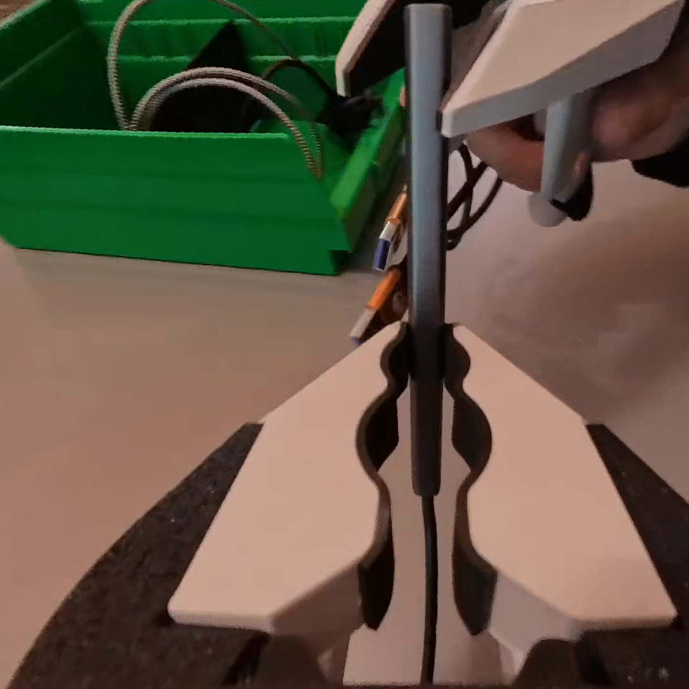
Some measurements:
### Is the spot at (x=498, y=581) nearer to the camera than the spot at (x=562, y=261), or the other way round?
The spot at (x=498, y=581)

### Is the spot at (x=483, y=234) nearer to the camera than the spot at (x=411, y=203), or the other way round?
The spot at (x=411, y=203)

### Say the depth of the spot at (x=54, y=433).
30.9 centimeters

